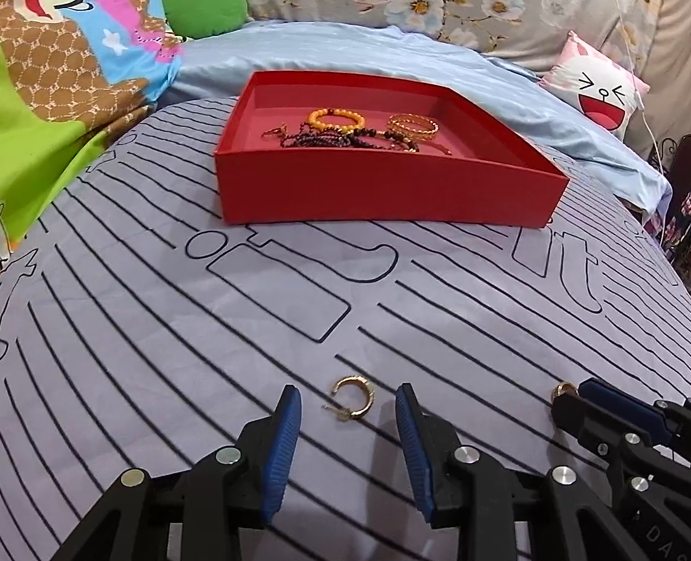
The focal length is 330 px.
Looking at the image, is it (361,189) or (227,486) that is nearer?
(227,486)

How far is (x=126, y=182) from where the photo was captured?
219 millimetres

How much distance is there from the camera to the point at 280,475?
0.251 ft

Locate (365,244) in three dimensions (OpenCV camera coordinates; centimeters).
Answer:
(1.1, -2.1, 19.1)

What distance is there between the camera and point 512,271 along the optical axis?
19.2 centimetres

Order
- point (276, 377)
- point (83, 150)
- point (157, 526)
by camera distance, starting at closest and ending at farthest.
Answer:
point (157, 526)
point (276, 377)
point (83, 150)

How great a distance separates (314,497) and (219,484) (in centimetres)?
5.2

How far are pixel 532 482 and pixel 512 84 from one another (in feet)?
3.265

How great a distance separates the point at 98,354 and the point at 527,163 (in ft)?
1.069

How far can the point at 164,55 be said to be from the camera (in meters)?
0.424

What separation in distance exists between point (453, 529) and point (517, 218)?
20.7 cm

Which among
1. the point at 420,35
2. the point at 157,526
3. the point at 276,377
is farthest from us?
the point at 420,35

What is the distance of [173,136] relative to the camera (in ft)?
0.932

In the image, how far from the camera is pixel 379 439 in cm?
11.7

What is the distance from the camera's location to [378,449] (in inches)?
4.49

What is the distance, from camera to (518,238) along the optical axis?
0.216m

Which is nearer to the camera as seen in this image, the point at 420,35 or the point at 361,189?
the point at 361,189

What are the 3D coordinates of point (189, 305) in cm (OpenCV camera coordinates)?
(-7.6, 1.1, 14.9)

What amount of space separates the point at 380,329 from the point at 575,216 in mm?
256

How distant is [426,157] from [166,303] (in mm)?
159

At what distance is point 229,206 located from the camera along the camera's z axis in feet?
0.591

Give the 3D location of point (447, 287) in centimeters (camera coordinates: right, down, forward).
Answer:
(5.6, 0.3, 17.6)

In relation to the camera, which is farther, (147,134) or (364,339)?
(147,134)
